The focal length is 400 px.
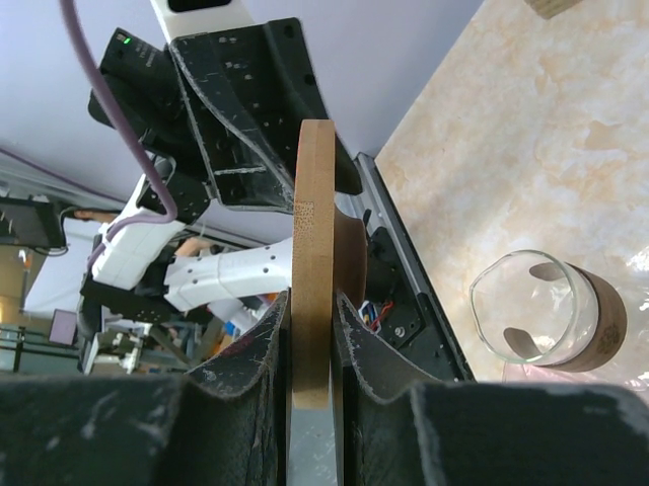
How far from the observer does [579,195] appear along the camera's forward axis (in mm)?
373

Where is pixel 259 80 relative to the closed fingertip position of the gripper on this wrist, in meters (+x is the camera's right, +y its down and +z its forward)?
(-0.034, -0.116, 0.079)

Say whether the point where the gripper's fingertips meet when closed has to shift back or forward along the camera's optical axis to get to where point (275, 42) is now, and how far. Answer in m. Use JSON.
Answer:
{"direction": "forward", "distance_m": 0.077}

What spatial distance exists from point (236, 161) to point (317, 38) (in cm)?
48.3

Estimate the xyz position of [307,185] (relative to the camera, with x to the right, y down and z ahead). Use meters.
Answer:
(-0.005, -0.019, 0.122)

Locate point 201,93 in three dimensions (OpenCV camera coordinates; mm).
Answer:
(-69, -85, 221)

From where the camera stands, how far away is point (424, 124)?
2.051 ft

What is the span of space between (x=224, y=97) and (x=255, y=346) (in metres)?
0.169

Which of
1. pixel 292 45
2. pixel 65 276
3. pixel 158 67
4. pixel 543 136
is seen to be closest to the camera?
pixel 292 45

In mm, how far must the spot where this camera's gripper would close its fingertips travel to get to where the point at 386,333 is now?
424

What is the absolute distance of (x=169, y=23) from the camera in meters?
0.230

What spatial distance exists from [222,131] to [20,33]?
0.544 meters

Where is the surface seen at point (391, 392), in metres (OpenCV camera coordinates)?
(0.011, 0.023, 0.064)

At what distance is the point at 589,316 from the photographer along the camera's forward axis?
0.232 m

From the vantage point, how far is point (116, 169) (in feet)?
2.411

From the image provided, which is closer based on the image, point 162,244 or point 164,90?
point 164,90

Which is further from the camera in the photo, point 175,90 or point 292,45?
point 175,90

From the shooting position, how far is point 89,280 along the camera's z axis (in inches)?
19.29

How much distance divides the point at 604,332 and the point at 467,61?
465 mm

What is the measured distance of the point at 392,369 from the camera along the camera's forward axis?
7.8cm

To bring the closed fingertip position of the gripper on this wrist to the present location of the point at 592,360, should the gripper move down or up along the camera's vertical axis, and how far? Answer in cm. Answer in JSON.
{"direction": "down", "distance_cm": 5.1}

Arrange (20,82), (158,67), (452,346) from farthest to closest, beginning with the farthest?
(20,82)
(452,346)
(158,67)

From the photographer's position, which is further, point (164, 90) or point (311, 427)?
point (311, 427)

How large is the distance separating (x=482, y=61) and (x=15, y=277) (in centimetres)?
374.0

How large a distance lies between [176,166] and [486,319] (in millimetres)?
271

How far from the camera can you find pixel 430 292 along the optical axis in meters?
0.528

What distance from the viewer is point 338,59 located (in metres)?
0.664
